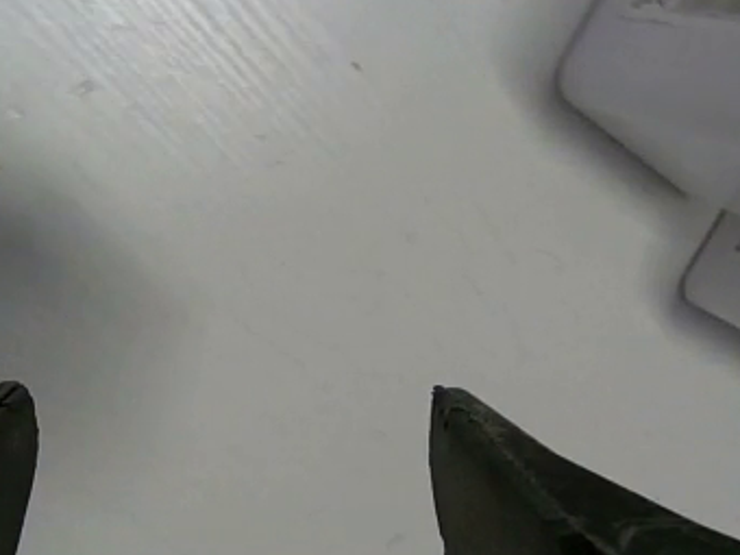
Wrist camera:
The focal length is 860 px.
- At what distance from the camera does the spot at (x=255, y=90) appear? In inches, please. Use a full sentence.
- The depth of the spot at (x=255, y=90) is 9 in.
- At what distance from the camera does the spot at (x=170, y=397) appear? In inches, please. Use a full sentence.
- The depth of the spot at (x=170, y=397) is 10 in.
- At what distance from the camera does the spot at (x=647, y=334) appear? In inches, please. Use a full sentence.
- The depth of the spot at (x=647, y=334) is 14 in.
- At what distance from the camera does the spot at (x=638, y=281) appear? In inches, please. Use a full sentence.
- The depth of the spot at (x=638, y=281) is 13 in.
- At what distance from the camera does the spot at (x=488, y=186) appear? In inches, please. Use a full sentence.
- The depth of the spot at (x=488, y=186) is 11 in.
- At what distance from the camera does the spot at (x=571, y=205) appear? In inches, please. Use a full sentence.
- The depth of the spot at (x=571, y=205) is 12 in.
